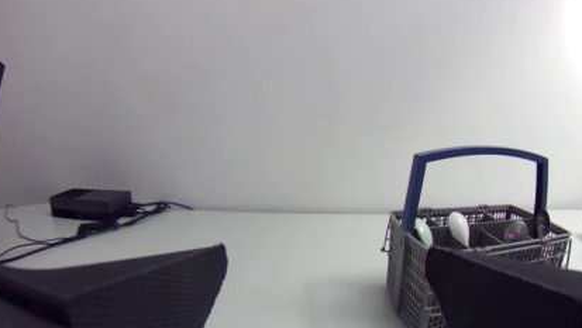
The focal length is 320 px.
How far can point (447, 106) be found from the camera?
73.1 centimetres

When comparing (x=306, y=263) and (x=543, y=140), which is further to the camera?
(x=543, y=140)

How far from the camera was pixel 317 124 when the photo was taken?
2.539 ft

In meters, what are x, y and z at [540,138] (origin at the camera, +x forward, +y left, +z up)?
(0.710, -0.709, 0.081)

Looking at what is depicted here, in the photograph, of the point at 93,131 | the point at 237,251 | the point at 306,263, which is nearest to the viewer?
the point at 306,263

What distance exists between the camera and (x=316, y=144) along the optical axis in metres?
0.78

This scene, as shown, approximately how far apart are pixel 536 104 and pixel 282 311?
2.784 ft

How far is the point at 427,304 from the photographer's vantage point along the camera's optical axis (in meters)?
0.28

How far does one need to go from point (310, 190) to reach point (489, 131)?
50.5cm

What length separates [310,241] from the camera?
62.1 centimetres

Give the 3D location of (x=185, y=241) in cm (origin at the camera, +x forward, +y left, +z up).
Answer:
(61.5, 21.8, -15.5)

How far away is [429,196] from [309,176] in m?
0.32

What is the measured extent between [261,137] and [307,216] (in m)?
0.23

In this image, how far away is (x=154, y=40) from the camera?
77.8 centimetres

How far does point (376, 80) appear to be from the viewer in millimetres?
741

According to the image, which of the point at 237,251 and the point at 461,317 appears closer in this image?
the point at 461,317

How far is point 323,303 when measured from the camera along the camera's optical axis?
0.40 meters

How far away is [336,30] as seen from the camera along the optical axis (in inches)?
28.72

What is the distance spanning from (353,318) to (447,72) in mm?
641

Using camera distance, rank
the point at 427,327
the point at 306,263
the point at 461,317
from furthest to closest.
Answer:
the point at 306,263 > the point at 427,327 > the point at 461,317

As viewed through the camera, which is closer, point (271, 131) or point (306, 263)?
point (306, 263)

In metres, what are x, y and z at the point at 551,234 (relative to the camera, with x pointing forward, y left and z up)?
(0.317, -0.349, -0.094)

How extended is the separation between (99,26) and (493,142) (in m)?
1.19
